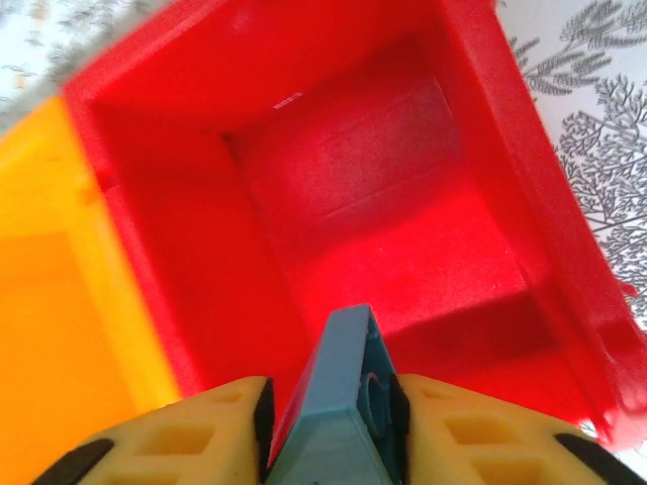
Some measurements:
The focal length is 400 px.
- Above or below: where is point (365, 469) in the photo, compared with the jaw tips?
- In the photo, point (365, 469) is below the jaw tips.
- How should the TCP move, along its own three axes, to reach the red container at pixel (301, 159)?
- The red container at pixel (301, 159) is 0 inches left, 1 inch up and 4 inches forward.
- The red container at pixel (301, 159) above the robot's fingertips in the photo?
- Yes.
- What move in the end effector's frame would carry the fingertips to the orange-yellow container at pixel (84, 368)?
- Measured from the fingertips in the gripper frame, the orange-yellow container at pixel (84, 368) lies 5 inches left, 3 inches down and 4 inches forward.
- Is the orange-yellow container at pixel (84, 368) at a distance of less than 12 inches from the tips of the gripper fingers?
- yes
